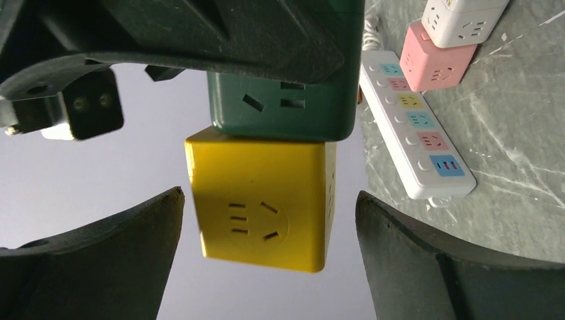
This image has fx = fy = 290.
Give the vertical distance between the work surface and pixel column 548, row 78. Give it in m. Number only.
0.000

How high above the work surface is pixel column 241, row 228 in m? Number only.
0.266

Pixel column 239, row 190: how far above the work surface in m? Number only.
0.265

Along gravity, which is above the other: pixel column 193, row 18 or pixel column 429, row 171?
pixel column 193, row 18

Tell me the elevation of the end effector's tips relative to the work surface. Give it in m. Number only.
0.252

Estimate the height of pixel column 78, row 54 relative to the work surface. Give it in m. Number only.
0.311

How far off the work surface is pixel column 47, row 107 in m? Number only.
0.371

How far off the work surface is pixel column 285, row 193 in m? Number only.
0.246

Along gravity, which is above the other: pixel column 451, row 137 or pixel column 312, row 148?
pixel column 312, row 148

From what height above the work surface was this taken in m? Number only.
0.253

